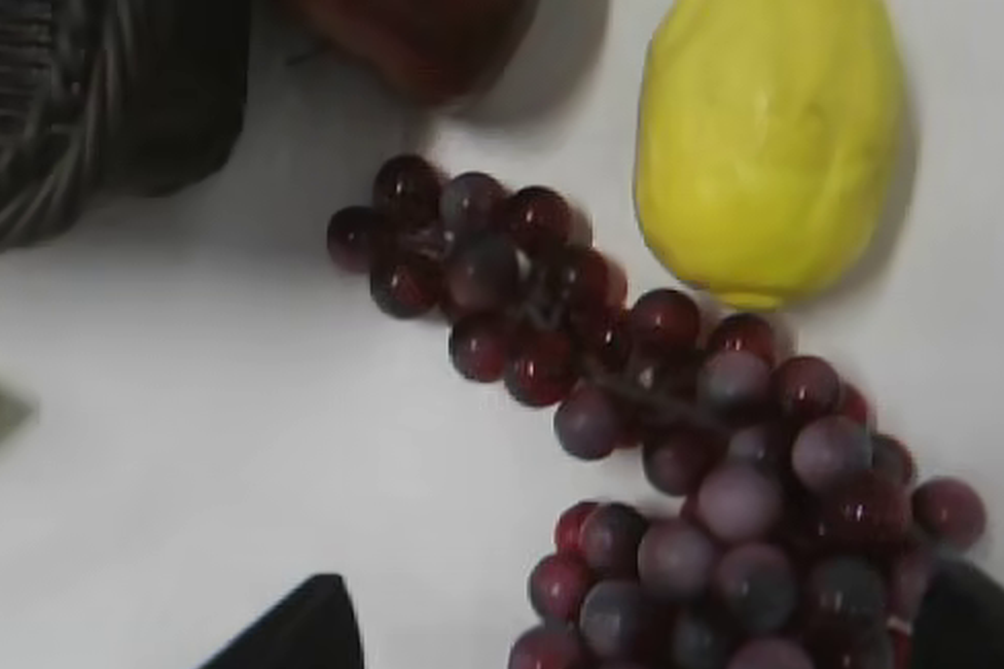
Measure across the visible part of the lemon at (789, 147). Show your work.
Physical size ~ 6.1 cm
Edge pixels: (636, 147), (900, 147)
Apparent size = 900 - 636 = 264 px
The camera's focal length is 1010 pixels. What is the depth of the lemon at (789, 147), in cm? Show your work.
Depth = focal length * physical size / apparent size = 1010 * 6.1 / 264 = 23.3 cm
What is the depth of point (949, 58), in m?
0.270
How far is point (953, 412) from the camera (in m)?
0.276
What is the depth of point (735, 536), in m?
0.218
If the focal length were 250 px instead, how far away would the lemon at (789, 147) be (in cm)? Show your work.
Depth = focal length * physical size / apparent size = 250 * 6.1 / 264 = 5.8 cm
